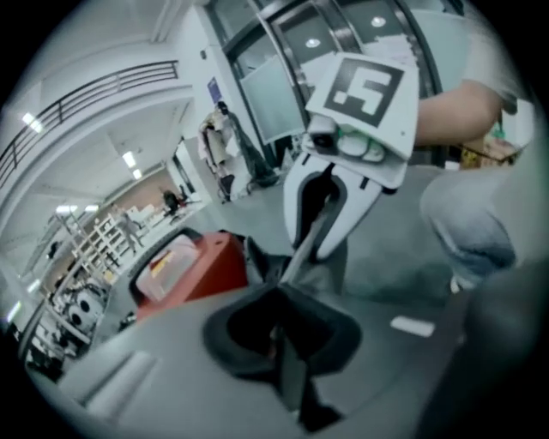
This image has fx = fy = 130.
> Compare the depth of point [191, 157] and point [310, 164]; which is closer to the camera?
Point [310, 164], by the look of it.
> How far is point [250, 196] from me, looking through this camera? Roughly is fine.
The camera is 1.8 m from point [250, 196].
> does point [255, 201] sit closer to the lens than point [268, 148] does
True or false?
true
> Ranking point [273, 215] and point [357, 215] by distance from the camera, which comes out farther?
Point [273, 215] is deeper.
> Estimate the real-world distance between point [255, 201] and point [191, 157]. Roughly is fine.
Straight line: 2.1 m.
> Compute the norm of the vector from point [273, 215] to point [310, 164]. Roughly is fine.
Roughly 0.9 m in a straight line.
